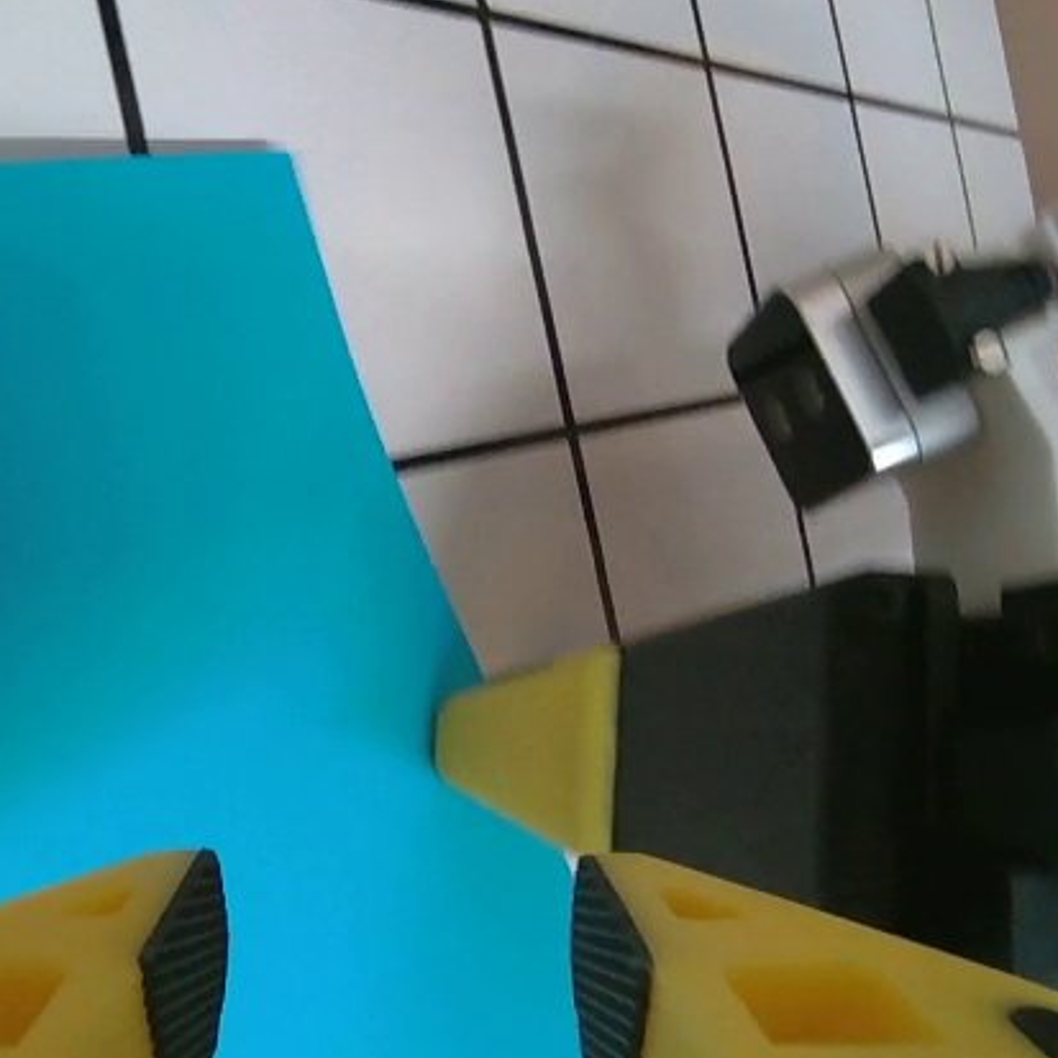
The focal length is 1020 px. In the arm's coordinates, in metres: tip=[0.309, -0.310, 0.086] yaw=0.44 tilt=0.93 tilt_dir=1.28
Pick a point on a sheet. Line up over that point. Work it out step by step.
Sheet: pixel (111, 549)
Where the gripper would land: (54, 827)
Error right in the picture ≈ 0.007 m
Error up in the picture ≈ 0.042 m
Picture right, in the arm's axes = (cos(yaw), sin(yaw)) = (cos(0.44), sin(0.44)) = (0.905, 0.426)
Picture up, in the arm's axes = (-sin(yaw), cos(yaw)) = (-0.426, 0.905)
Move = error right · picture right + error up · picture up = 0.007 · (0.905, 0.426) + 0.042 · (-0.426, 0.905) = (-0.012, 0.041) m
Goal = tip + move = (0.309, -0.310) + (-0.012, 0.041) = (0.297, -0.269) m
Length of the move = √((-0.012)² + 0.041²) = 0.043 m
Lined up already (within 0.02 m)? 0.043 ≥ 0.02, so no
